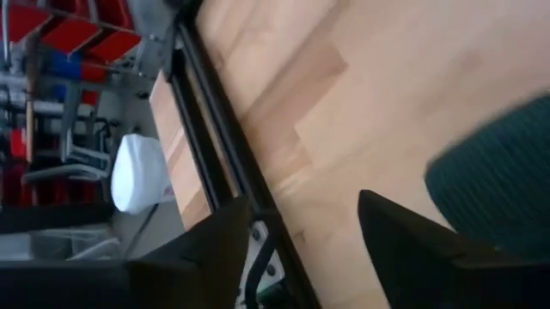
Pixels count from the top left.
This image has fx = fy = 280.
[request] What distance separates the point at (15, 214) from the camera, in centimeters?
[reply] approx. 285.0cm
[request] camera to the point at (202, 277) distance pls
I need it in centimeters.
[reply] approx. 6.2cm
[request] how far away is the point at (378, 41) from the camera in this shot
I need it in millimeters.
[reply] approx. 170mm
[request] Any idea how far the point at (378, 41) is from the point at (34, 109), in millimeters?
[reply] approx. 3348mm
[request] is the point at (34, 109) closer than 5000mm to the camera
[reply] yes
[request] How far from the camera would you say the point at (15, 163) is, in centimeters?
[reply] approx. 298.5cm
